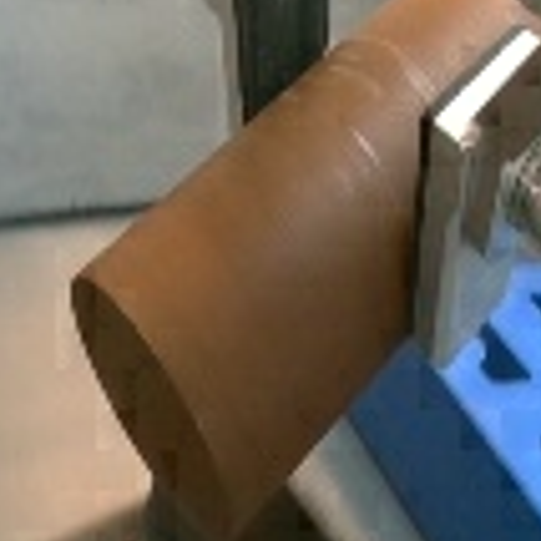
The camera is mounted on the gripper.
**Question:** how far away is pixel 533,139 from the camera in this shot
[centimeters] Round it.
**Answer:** 11 centimeters.

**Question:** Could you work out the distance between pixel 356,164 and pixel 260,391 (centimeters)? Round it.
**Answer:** 3 centimeters.

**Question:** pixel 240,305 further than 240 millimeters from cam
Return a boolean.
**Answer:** False

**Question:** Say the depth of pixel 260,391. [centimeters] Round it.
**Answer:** 12 centimeters.

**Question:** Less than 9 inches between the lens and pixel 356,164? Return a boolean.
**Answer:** True

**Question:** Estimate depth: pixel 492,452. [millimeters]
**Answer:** 301 millimeters.

